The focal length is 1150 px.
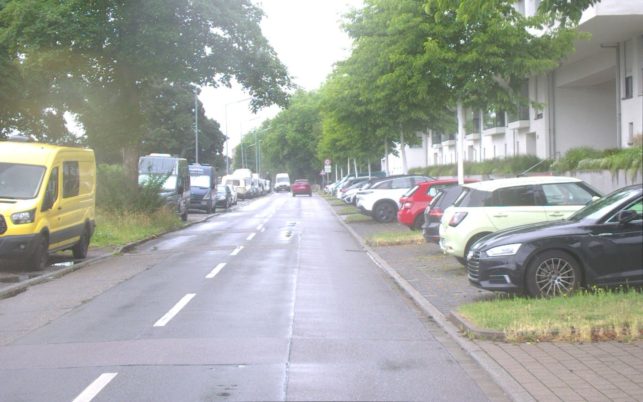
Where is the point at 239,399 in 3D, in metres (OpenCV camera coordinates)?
(-0.57, 1.44, 8.22)

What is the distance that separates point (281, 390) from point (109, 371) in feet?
5.68

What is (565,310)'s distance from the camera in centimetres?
1203

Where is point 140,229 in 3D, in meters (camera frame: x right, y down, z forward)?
(-5.41, 0.99, 34.69)

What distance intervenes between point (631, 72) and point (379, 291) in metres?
32.3

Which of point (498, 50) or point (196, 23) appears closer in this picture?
point (498, 50)

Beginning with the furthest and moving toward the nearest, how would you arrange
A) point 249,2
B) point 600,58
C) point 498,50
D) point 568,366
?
1. point 600,58
2. point 249,2
3. point 498,50
4. point 568,366

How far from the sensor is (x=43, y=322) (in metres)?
13.7

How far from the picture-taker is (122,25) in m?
37.9

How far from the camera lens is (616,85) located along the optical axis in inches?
2260

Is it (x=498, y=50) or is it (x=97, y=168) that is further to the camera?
(x=498, y=50)

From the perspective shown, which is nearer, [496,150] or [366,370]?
[366,370]

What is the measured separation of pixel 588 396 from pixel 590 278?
18.5 ft

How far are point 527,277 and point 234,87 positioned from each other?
27297 mm

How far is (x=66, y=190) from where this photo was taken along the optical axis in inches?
895

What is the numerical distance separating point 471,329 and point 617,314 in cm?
150

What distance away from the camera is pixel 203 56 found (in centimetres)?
3624

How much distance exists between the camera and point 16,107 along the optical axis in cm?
5470

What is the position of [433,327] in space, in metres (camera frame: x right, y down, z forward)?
(1.28, 1.46, 12.86)

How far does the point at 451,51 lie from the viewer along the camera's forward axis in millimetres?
28208

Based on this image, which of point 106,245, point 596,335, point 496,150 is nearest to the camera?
point 596,335

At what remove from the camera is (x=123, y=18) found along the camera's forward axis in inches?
1494

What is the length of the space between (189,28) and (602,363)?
91.7ft
